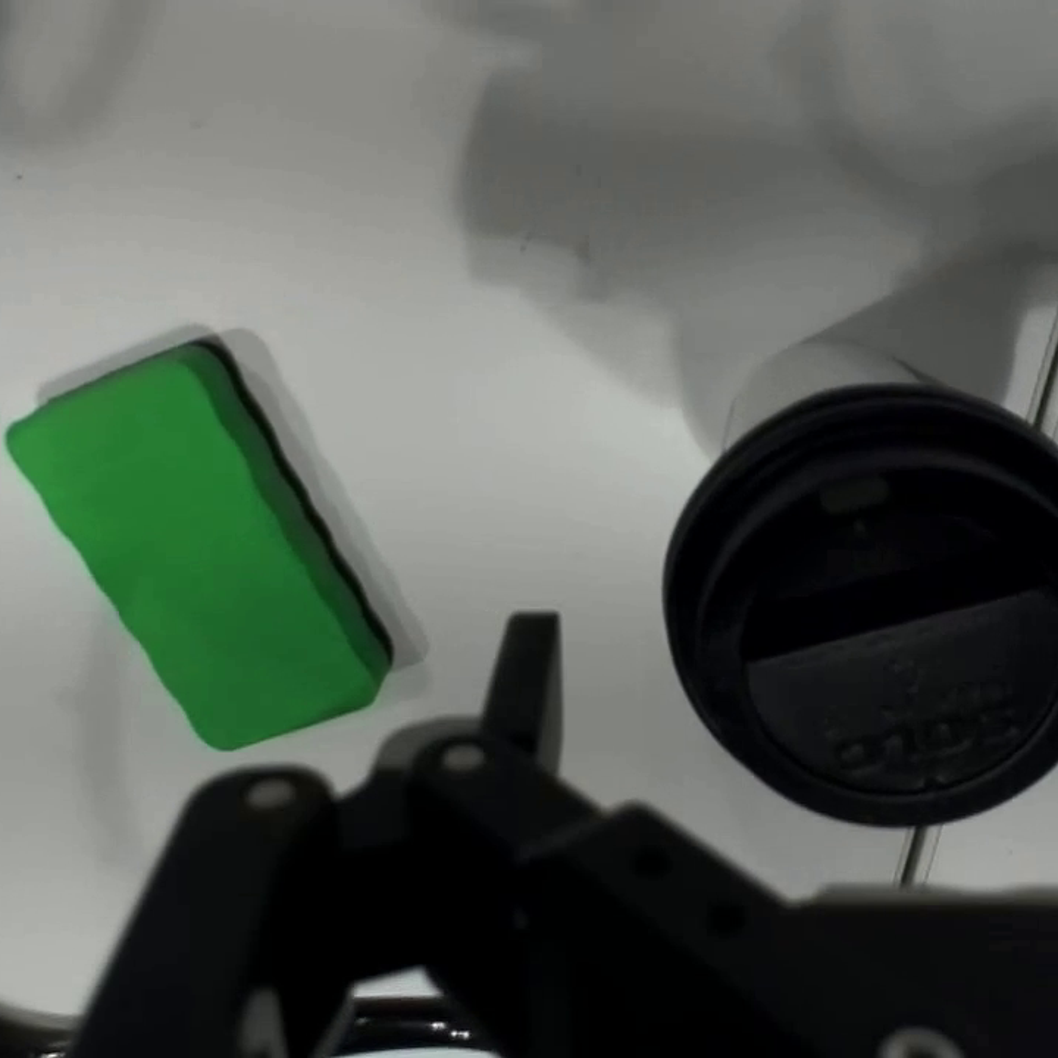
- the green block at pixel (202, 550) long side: 0.104 m
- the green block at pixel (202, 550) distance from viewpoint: 0.273 m
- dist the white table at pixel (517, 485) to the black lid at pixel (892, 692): 0.136 m
